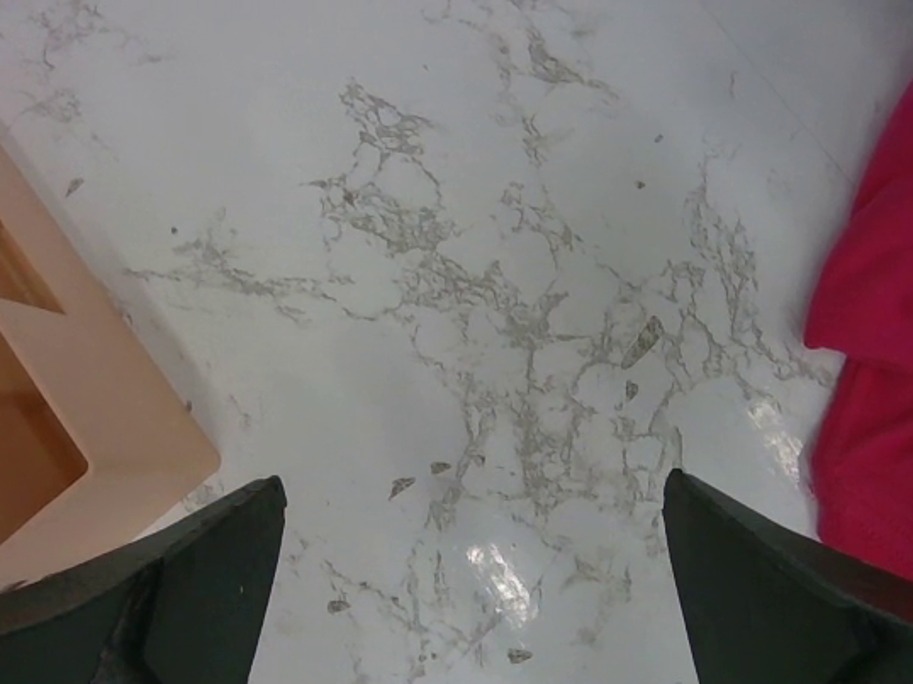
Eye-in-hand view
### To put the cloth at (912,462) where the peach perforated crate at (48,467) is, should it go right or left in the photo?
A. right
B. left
B

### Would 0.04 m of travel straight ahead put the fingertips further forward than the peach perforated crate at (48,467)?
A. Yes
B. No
B

